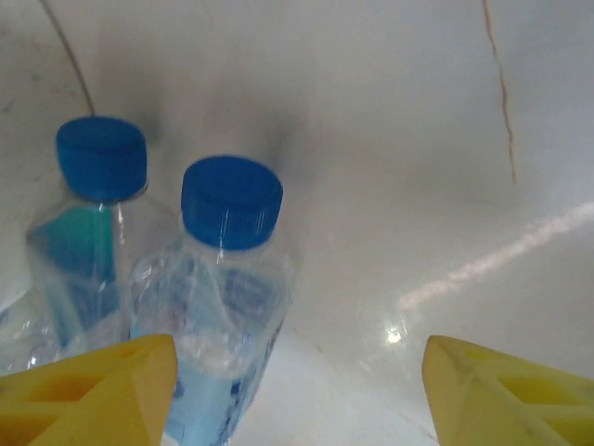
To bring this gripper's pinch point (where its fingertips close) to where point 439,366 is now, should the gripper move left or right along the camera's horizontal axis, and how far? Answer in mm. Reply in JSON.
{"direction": "right", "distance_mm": 32}

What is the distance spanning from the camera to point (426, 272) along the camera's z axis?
0.451 feet

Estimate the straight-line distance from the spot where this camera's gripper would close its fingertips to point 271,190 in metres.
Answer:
0.051

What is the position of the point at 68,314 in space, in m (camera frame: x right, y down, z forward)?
(-0.106, 0.043, 0.169)

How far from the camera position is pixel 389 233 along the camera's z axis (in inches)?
5.34

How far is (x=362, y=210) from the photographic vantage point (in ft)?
0.445

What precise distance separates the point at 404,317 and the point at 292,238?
57 mm

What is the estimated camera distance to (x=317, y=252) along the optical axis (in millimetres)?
155

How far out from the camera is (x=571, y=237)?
0.361 feet

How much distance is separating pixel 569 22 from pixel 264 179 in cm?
8.9

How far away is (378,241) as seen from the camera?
0.139m

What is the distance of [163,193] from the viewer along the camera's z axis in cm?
17.6

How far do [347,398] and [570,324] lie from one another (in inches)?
4.52

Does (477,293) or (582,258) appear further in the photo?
(477,293)

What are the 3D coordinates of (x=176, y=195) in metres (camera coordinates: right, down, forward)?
(-0.056, -0.013, 0.173)

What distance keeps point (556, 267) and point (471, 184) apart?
39 mm

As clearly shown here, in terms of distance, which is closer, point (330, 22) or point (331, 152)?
point (330, 22)

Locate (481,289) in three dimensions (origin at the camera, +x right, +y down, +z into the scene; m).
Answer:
(0.067, 0.024, 0.131)

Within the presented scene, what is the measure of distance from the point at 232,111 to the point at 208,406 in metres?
0.116

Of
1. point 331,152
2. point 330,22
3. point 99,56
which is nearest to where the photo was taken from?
point 330,22

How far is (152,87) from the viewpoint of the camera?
5.82 inches

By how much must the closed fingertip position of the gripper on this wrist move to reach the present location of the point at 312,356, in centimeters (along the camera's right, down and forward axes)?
(0.8, 3.6, 9.7)

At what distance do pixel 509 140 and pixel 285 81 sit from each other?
72 millimetres

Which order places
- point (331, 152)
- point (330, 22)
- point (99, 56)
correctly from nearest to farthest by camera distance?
point (330, 22), point (331, 152), point (99, 56)

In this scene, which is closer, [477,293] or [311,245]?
[477,293]

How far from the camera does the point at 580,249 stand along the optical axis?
0.111m

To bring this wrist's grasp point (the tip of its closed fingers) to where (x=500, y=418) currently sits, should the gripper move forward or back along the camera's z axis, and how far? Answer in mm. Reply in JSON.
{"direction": "back", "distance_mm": 33}
